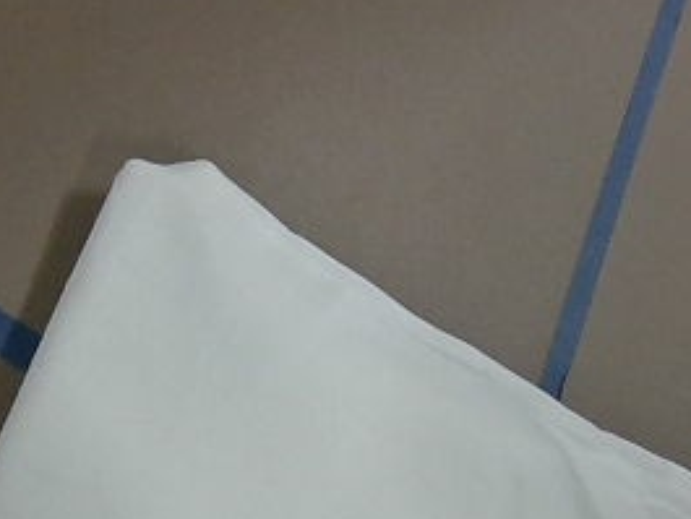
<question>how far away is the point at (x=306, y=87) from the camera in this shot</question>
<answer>The point at (x=306, y=87) has a depth from the camera of 35.4 centimeters.</answer>
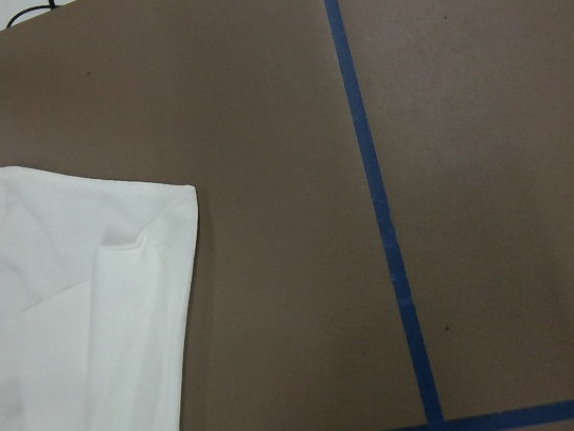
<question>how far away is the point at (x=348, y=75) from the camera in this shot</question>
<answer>The point at (x=348, y=75) has a depth from the camera of 35.8 centimeters.</answer>
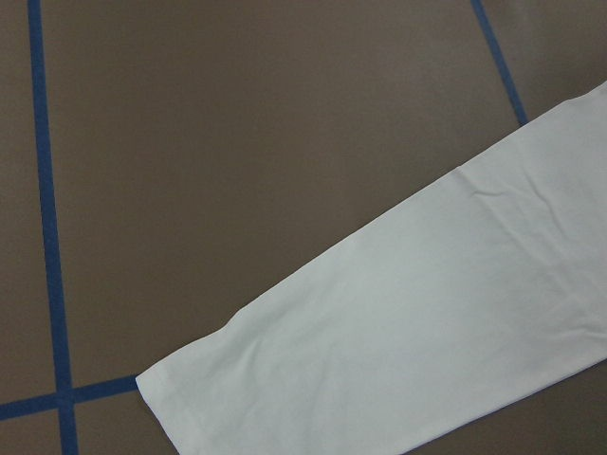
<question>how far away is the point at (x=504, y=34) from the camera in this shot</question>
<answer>The point at (x=504, y=34) has a depth from the camera of 41.8 centimeters.</answer>
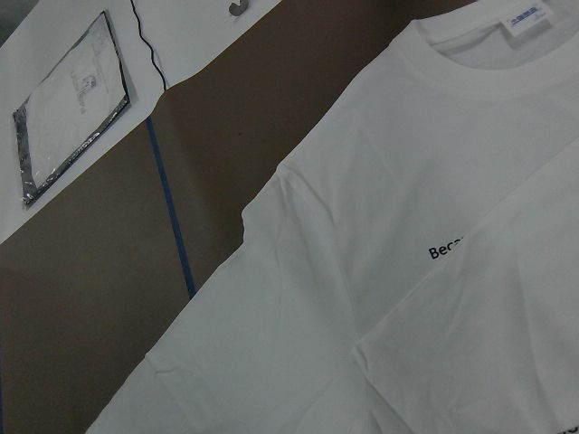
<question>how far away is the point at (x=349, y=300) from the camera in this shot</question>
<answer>The point at (x=349, y=300) has a depth from the camera of 35.9 centimeters.</answer>
